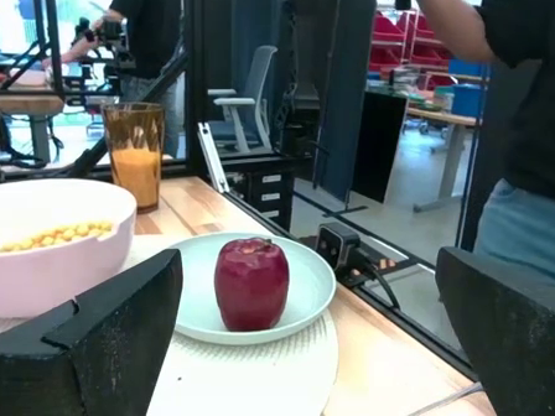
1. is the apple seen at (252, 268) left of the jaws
Yes.
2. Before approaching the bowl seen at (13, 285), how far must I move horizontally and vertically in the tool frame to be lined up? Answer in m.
To line the gripper up with the bowl seen at (13, 285) in its own frame, it should move 0.22 m to the left and 0.12 m down.
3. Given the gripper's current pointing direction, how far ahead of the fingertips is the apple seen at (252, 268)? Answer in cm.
Roughly 19 cm ahead of the tips.
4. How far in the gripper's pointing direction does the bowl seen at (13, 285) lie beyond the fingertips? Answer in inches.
Approx. 7 in.
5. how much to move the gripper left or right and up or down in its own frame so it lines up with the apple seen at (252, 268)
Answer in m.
The gripper should go 0.03 m to the left and 0.11 m down.
